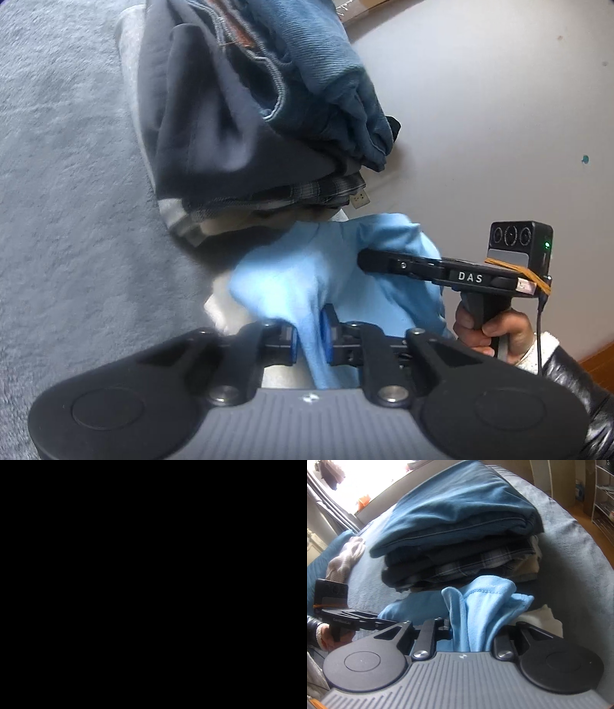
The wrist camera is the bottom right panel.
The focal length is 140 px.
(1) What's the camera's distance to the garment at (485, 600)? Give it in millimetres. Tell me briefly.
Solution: Around 89 millimeters.
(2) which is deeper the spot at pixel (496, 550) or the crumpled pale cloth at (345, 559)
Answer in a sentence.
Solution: That would be the crumpled pale cloth at (345, 559).
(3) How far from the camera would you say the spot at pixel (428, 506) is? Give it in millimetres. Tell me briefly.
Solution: Roughly 176 millimeters.
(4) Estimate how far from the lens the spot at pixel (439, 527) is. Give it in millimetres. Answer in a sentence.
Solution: The spot at pixel (439, 527) sits about 163 millimeters away.
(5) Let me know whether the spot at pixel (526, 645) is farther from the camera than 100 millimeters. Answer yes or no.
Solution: no
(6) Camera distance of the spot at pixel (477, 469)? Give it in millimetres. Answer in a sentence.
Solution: I'd say 190 millimeters.
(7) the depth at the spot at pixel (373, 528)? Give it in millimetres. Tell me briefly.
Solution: Depth: 791 millimeters.
